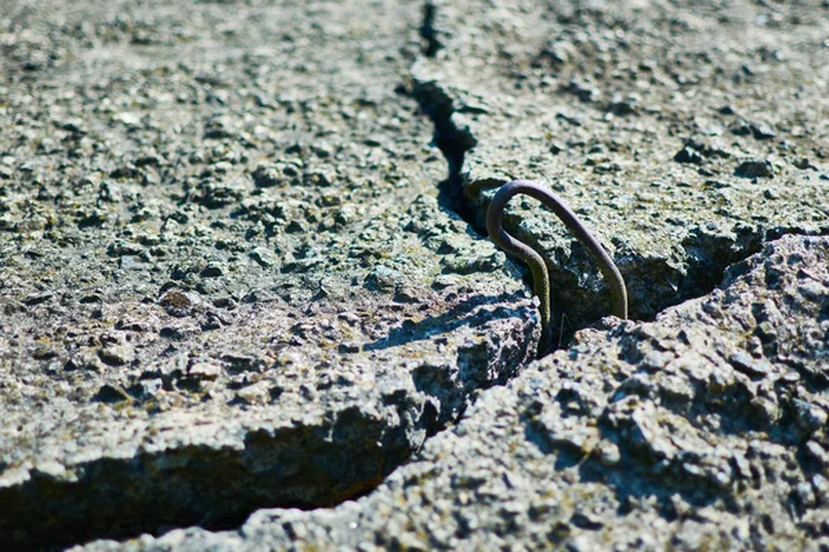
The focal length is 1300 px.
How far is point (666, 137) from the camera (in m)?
0.822
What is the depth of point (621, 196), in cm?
74.4
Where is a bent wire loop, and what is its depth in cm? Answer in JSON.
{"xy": [536, 257], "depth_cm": 66.6}
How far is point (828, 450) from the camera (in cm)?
58.3
